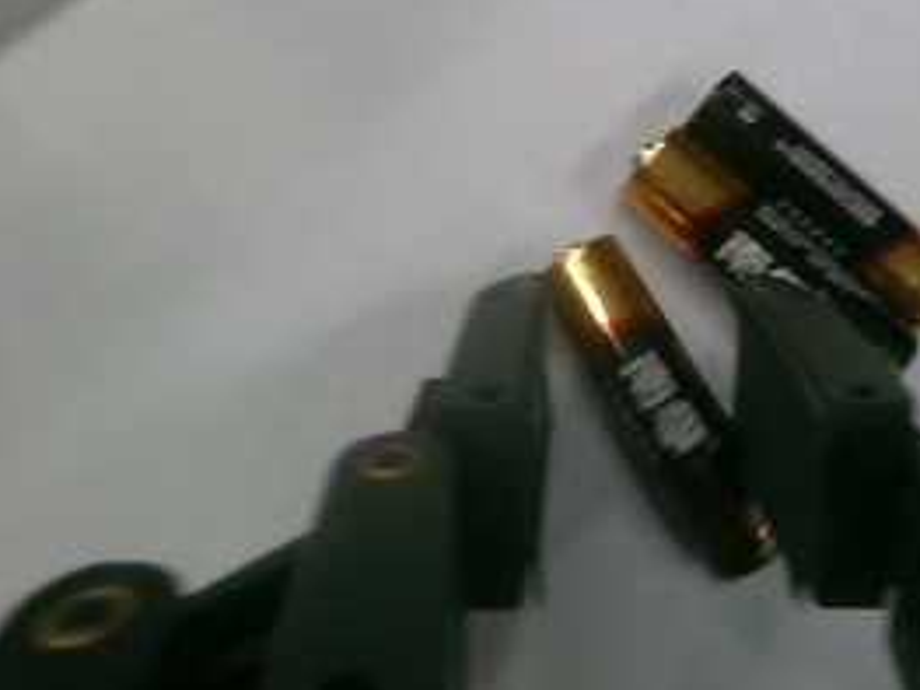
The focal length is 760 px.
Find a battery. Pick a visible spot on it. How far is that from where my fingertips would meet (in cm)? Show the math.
Where the fingertips would meet: at (632, 341), depth ≈ 11.4 cm
Battery: at (666, 418), depth ≈ 9.1 cm
Ahead = object depth − fingertip depth = 9.1 − 11.4 = -2.3 cm
Right of the fingertips ≈ 0.2 cm
Down from the fingertips ≈ 0.8 cm
Total distance = √(ahead² + right² + down²) = √((-2.3)² + 0.2² + 0.8²) = 2.4 cm
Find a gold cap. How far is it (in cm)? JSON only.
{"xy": [907, 274], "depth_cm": 11.6}
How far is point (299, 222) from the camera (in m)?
0.111
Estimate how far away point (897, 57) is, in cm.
14.2
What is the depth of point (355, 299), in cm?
11.1
